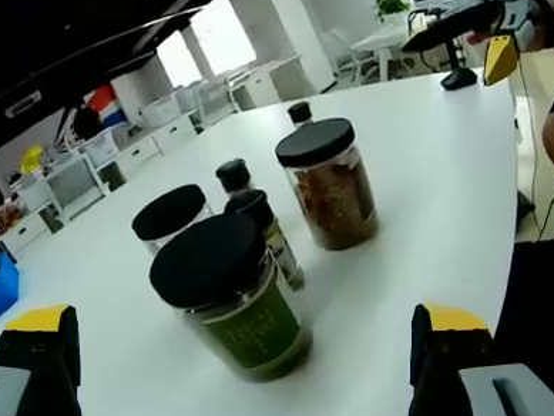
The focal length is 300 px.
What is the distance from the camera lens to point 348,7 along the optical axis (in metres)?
4.09

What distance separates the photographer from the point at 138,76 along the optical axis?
5.59m

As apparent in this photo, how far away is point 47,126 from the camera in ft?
17.91

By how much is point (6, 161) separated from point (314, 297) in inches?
310.71

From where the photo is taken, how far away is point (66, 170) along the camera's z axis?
189.9 cm

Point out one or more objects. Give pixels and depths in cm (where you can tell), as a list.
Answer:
- white jar (170, 215): 28.4 cm
- white table (433, 191): 33.8 cm
- small spice bottle (269, 232)

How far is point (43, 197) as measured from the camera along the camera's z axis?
1797 millimetres

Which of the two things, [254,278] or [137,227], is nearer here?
[254,278]

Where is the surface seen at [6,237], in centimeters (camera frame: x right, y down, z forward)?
(-201.7, 31.5, 158.9)

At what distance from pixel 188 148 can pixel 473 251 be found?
107.7 centimetres

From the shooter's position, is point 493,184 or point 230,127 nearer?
point 493,184

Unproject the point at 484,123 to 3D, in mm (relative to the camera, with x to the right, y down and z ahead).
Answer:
(350, -123, 398)

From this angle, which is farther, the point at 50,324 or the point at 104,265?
the point at 104,265

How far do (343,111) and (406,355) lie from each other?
2.181 ft

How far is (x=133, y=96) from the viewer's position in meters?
5.61

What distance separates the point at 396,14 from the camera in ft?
7.24

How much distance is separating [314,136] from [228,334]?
0.672ft

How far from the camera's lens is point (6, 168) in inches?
191.22
